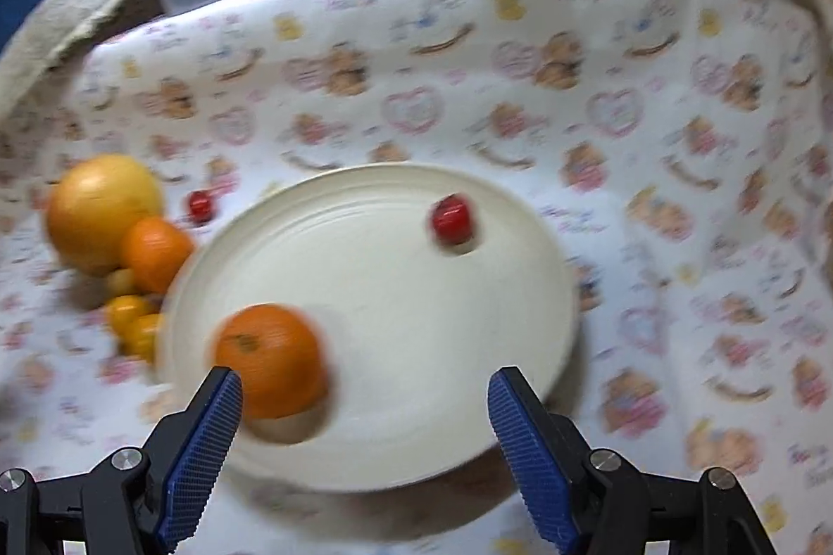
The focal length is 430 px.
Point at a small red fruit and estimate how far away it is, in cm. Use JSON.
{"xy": [451, 217], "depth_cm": 22.4}
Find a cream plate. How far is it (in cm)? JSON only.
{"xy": [435, 320], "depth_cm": 20.1}
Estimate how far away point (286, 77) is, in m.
0.263
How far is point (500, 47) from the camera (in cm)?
22.3
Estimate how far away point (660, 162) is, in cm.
22.5
